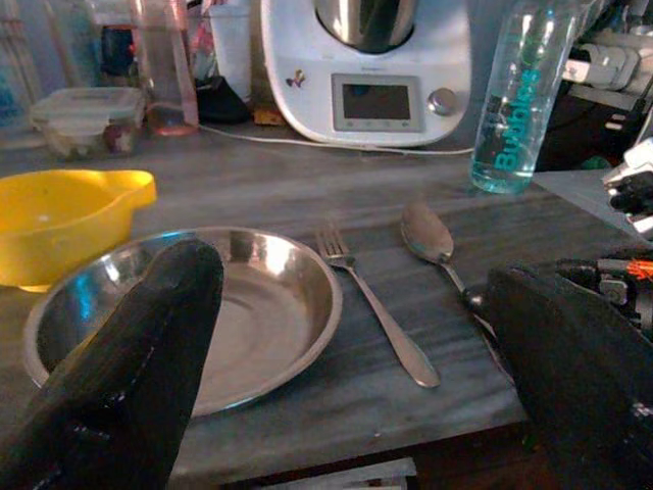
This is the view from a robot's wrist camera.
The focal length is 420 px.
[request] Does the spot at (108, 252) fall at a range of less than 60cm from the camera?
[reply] yep
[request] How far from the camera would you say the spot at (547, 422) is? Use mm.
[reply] 76mm
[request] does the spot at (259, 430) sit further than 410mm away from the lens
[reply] nope
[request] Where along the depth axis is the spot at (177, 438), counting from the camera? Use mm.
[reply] 74mm
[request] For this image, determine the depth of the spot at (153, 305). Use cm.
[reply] 6.9cm
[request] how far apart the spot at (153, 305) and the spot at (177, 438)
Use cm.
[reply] 2.6cm
